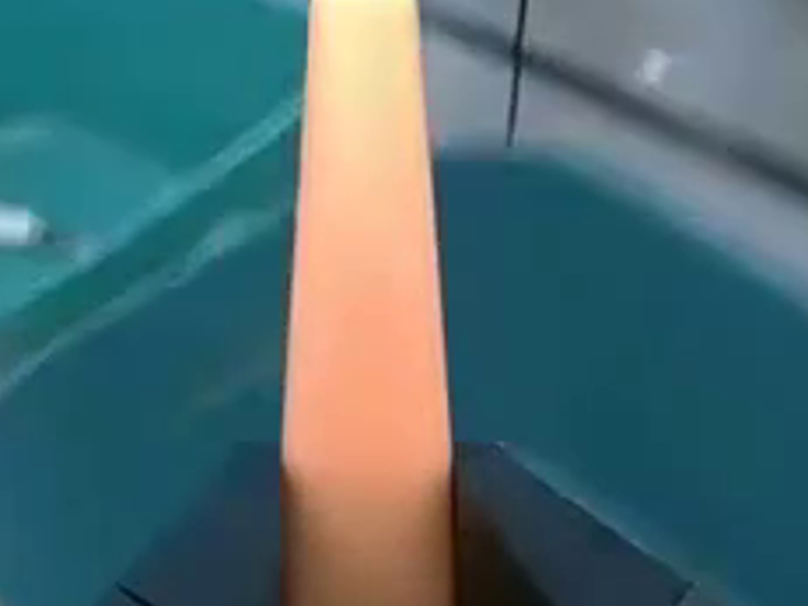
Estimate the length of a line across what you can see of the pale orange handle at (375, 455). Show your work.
Actual size ≈ 1.5 cm
Opposite edges: (285, 455), (449, 455)
Size in the image = 449 − 285 = 164 px
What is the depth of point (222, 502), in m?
0.091
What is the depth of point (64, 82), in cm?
53.9
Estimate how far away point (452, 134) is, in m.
1.856
